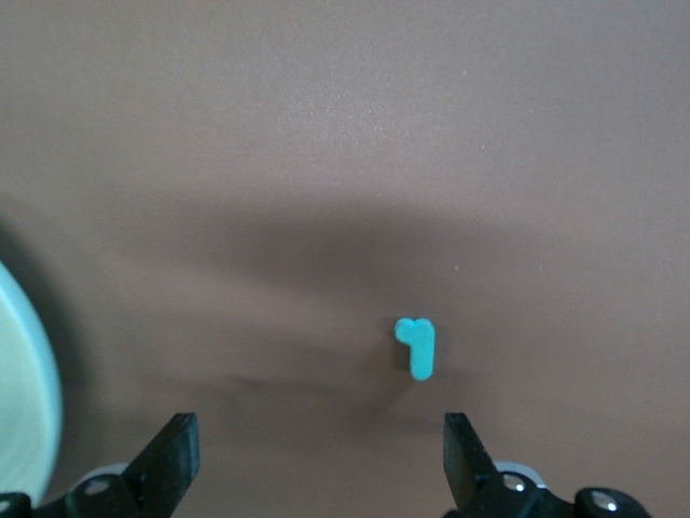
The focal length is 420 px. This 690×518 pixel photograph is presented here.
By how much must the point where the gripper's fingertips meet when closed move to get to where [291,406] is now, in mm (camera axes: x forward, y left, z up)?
(27, 16, -3)

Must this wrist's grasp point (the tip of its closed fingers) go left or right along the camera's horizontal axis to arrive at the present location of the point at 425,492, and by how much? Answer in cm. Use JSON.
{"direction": "right", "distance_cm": 4.7}

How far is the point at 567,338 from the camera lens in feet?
0.600

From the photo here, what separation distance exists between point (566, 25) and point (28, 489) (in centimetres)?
28.9

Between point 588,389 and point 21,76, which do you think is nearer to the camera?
point 21,76

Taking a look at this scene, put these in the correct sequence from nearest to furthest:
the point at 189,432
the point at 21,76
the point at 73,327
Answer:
1. the point at 189,432
2. the point at 21,76
3. the point at 73,327

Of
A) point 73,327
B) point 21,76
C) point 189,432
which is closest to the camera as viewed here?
point 189,432

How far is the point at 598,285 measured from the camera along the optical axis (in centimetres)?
17.8

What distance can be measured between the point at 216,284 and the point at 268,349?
37 mm

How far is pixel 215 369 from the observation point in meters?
0.188

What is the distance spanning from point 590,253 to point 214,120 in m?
0.165

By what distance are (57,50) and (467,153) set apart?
0.542 ft

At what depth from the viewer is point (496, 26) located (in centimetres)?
15.8

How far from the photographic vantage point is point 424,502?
20.0 centimetres

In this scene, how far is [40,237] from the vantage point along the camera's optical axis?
0.176 metres

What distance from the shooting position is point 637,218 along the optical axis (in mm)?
172

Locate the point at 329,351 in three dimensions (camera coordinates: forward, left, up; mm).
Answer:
(185, 8, -39)

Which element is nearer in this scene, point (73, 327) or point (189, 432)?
point (189, 432)

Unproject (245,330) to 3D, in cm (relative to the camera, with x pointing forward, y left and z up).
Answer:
(18.4, 4.5, -2.9)

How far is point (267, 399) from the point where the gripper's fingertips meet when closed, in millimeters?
37

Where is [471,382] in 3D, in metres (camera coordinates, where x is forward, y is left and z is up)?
(0.187, -0.056, -0.053)

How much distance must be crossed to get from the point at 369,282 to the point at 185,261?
0.079 m

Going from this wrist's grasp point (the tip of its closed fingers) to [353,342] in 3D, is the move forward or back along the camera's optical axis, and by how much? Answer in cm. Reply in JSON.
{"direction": "forward", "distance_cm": 2.0}

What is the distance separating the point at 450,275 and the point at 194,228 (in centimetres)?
11.0

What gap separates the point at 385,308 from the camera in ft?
0.593

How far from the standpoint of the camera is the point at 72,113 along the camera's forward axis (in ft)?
0.544
